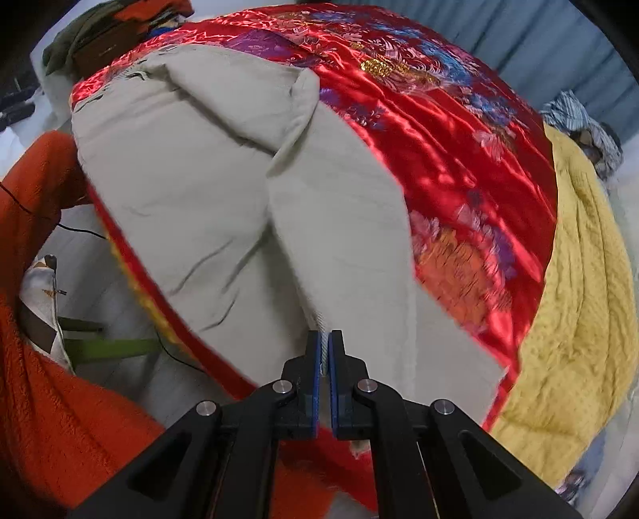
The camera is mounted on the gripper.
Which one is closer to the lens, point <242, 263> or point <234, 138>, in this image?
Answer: That's point <242, 263>.
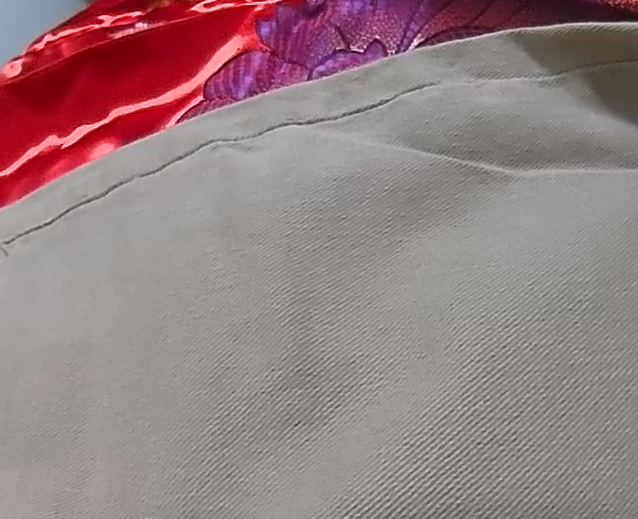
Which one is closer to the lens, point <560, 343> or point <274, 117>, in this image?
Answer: That's point <560, 343>.
